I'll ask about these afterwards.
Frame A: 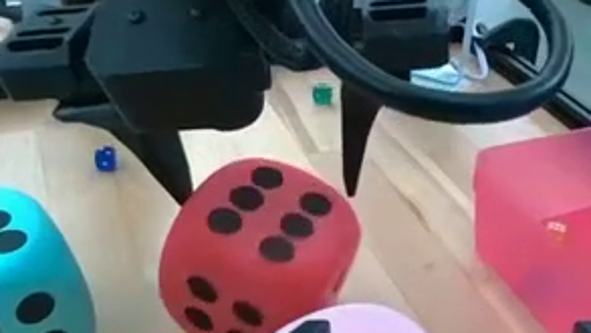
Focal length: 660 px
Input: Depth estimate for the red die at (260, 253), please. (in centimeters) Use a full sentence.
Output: The distance between the lens and the red die at (260, 253) is 31.0 cm.
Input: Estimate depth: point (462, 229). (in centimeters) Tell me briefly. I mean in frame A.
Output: The depth of point (462, 229) is 45.1 cm.
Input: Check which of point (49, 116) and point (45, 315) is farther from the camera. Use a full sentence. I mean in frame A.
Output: Of point (49, 116) and point (45, 315), the more remote from the camera is point (49, 116).
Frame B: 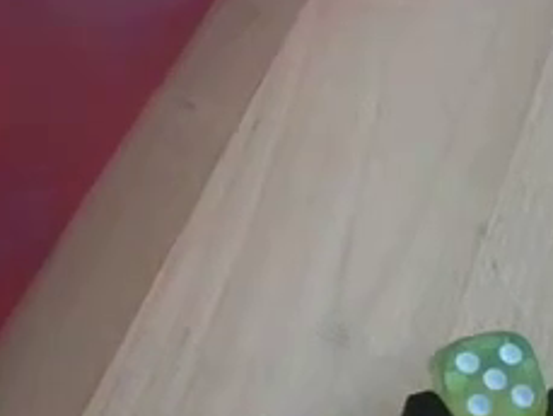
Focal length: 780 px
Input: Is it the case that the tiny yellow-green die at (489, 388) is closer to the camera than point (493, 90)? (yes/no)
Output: Yes.
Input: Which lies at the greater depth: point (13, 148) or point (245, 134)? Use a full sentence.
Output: Of point (13, 148) and point (245, 134), the more remote from the camera is point (245, 134).
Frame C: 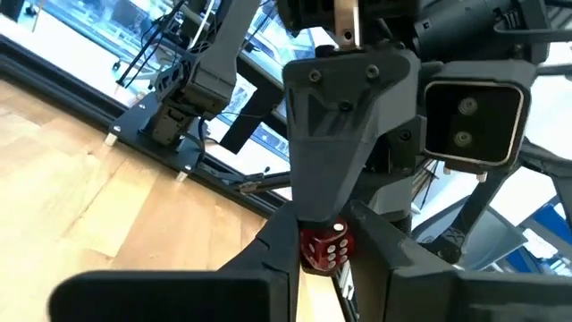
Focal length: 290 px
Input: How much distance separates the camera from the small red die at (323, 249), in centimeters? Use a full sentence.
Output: Measured from the camera, the small red die at (323, 249) is 8.5 cm away.
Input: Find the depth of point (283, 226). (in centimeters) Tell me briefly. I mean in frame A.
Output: Point (283, 226) sits 31.9 cm from the camera.
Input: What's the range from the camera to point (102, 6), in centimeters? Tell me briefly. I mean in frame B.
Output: The distance from the camera to point (102, 6) is 11.3 cm.
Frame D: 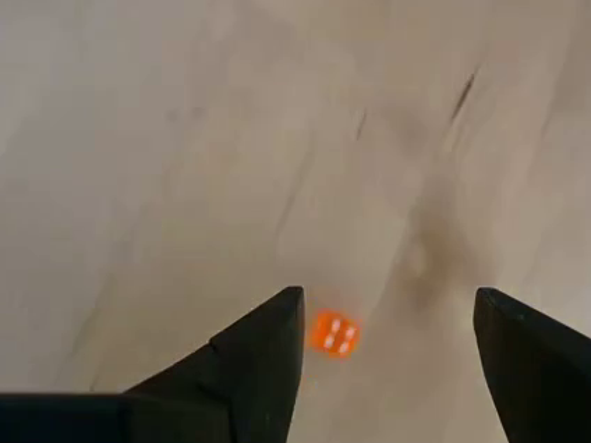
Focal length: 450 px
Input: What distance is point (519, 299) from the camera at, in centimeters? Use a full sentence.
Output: From where the picture was taken, point (519, 299) is about 20.4 cm away.
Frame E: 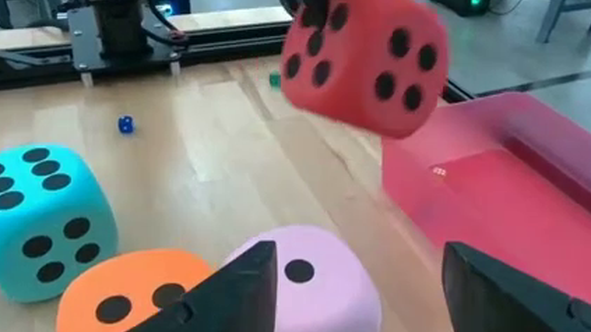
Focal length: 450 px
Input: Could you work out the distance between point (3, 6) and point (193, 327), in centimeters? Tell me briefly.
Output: The straight-line distance between point (3, 6) and point (193, 327) is 320.5 cm.
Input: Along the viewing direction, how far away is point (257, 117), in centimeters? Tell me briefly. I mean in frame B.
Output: The depth at point (257, 117) is 14.0 cm.
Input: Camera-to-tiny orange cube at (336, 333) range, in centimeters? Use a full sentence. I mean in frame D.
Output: From where the picture was taken, the tiny orange cube at (336, 333) is about 17.9 cm away.
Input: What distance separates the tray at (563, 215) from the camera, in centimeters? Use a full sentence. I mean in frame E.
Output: The picture puts the tray at (563, 215) at a depth of 41.7 cm.
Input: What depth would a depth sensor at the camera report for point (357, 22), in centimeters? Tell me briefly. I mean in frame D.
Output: The camera sees point (357, 22) at a depth of 19.8 cm.
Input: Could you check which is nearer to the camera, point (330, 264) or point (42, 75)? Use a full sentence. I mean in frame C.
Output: Out of point (330, 264) and point (42, 75), closest to the camera is point (330, 264).
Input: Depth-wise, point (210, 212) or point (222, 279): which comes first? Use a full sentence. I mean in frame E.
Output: The nearer to the camera, of point (210, 212) and point (222, 279), is point (222, 279).
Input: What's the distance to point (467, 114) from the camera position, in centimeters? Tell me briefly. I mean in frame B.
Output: The camera sees point (467, 114) at a depth of 13.4 cm.
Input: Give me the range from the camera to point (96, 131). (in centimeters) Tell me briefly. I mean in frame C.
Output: The range from the camera to point (96, 131) is 39.4 cm.
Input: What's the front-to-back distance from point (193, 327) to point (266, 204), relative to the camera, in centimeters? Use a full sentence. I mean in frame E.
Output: Point (266, 204) is farther from the camera than point (193, 327) by 34.9 cm.
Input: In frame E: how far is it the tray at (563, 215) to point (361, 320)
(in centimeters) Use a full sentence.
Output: In the real scene, the tray at (563, 215) and point (361, 320) are separated by 28.6 cm, point to point.
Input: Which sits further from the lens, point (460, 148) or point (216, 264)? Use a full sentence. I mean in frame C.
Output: Between point (216, 264) and point (460, 148), the one lying at greater depth is point (216, 264).
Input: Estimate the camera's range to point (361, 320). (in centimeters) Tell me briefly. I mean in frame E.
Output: Along the camera's viewing axis, point (361, 320) is 24.0 cm out.
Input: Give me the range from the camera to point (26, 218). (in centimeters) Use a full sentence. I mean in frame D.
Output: Seen from the camera, point (26, 218) lies at a depth of 16.0 cm.
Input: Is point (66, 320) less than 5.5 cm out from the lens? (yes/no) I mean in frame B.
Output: No.
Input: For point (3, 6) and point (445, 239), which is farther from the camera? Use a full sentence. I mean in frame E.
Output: Out of point (3, 6) and point (445, 239), the one further from the camera is point (3, 6).
